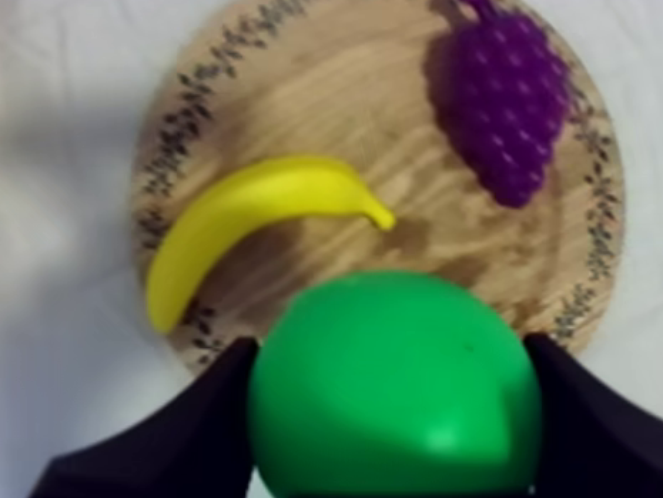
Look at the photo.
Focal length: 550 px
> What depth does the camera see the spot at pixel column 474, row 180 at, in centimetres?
35.7 centimetres
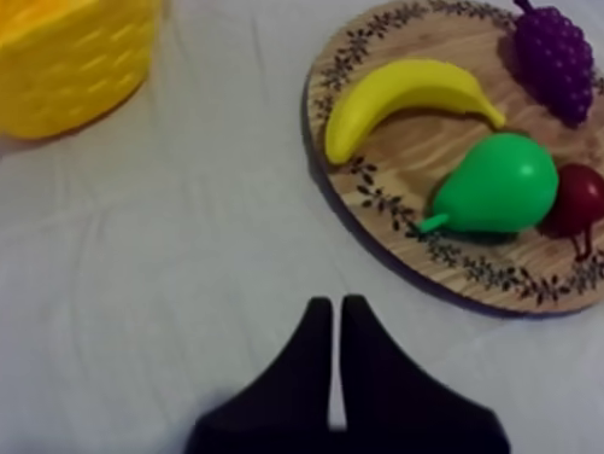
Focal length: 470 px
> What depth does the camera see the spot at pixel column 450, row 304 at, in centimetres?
28.9 centimetres
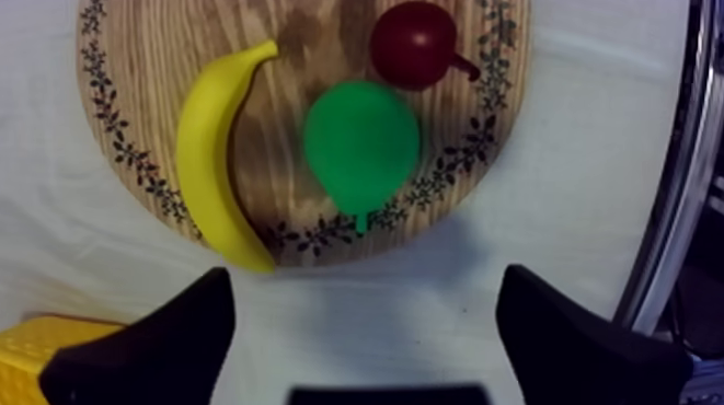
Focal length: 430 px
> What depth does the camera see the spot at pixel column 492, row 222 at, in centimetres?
30.5 centimetres
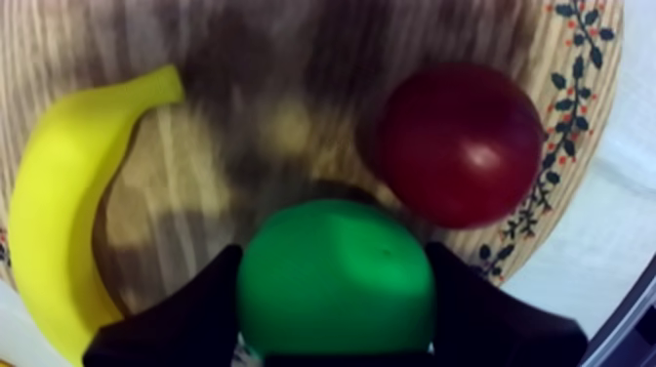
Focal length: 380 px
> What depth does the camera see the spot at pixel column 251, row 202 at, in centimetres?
14.7 centimetres
